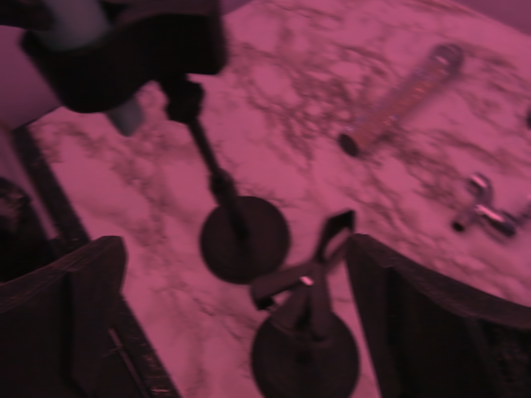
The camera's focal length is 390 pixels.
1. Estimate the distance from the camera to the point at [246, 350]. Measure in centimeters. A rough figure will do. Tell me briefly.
Depth: 41 cm.
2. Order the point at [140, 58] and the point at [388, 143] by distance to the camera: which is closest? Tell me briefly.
The point at [140, 58] is nearer the lens.
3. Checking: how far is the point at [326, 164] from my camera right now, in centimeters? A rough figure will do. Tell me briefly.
Depth: 53 cm.
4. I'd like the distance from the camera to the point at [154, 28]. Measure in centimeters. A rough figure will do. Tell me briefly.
That's 21 cm.
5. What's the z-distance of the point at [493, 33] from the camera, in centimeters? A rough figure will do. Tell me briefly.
Maybe 63 cm.
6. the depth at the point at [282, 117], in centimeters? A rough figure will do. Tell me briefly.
Roughly 58 cm from the viewpoint.
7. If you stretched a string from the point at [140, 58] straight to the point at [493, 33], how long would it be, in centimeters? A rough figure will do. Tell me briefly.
Somewhere around 63 cm.
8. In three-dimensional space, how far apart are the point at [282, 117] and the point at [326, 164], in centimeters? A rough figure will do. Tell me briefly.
My estimate is 11 cm.
